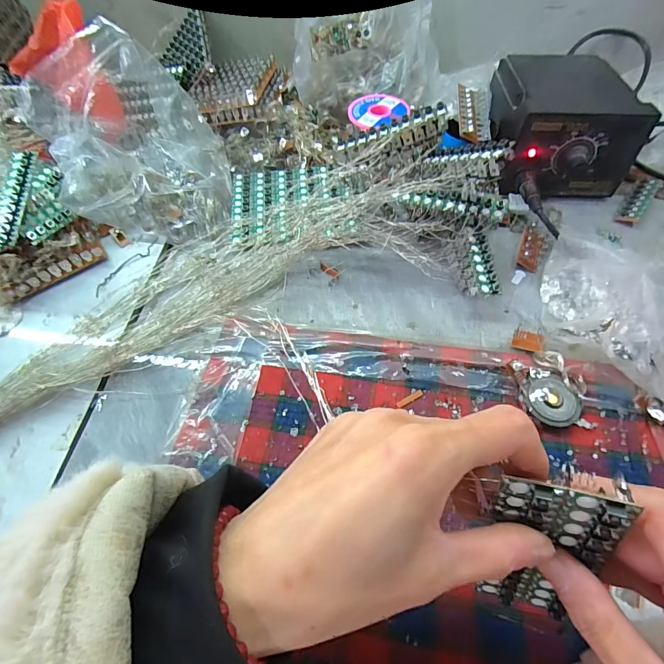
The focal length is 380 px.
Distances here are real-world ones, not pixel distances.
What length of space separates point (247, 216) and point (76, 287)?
0.17 metres

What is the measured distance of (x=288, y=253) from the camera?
13.60 inches

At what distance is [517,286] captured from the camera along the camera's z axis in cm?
33.1

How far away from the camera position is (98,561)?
0.12 m

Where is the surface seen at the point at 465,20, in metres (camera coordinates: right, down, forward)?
(0.167, -0.388, 0.470)

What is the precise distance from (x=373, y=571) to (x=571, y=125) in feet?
1.27

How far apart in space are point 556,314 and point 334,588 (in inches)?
11.27

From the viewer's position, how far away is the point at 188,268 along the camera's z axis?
0.33m

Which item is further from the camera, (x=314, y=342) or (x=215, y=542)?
(x=314, y=342)

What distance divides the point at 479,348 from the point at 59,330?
347 mm

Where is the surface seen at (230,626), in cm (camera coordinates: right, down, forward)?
(-2.9, 8.6, 10.9)

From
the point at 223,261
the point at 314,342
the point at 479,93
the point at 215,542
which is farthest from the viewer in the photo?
the point at 479,93

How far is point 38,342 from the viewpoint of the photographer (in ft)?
1.01

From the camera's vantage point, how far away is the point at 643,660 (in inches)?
4.97

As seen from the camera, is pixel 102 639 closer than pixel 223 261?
Yes

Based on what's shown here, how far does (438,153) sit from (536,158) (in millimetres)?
118

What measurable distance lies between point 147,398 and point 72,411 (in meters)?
0.05

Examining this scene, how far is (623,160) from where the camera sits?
34.9 centimetres

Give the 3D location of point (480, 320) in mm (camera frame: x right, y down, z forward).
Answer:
(124, -10, 315)

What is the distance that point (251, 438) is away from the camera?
0.883 feet

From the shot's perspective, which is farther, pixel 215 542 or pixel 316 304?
pixel 316 304

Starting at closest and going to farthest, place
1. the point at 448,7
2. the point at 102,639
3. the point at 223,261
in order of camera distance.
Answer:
the point at 102,639 → the point at 223,261 → the point at 448,7

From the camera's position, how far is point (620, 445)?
256 millimetres
